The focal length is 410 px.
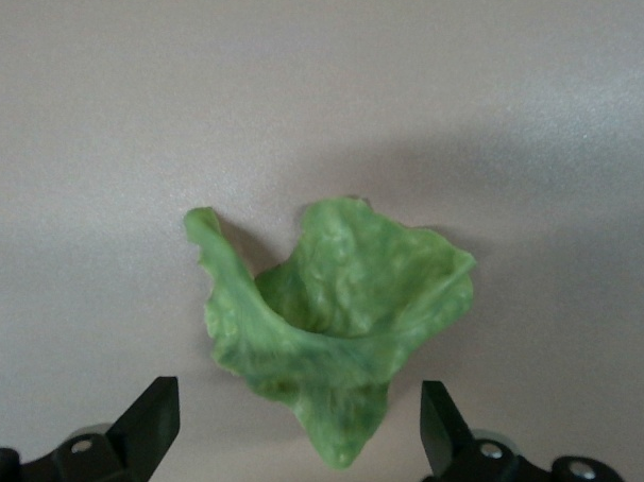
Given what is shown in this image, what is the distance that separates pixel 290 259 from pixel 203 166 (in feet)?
0.188

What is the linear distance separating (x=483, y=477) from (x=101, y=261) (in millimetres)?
179

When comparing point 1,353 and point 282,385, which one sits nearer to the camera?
point 282,385

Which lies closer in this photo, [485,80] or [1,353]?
[485,80]

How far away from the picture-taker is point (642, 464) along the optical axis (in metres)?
0.189

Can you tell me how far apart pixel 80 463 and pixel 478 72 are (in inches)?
7.50

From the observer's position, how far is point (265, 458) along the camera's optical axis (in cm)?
20.2

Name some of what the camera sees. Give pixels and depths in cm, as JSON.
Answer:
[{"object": "leaf", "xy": [334, 336], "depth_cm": 16.5}]

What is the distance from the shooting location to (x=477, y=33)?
0.559 feet

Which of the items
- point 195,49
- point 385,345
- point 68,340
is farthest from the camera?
point 68,340

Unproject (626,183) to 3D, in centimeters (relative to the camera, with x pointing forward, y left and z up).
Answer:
(17.4, -13.0, 2.5)

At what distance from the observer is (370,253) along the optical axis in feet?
0.559

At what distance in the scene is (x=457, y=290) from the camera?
0.534ft

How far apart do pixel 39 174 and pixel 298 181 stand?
0.395 ft

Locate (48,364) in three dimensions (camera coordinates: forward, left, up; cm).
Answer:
(20.3, 13.5, -6.1)

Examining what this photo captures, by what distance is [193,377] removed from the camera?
199 mm

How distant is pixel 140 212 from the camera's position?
190 millimetres

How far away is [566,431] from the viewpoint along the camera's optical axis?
0.621 ft
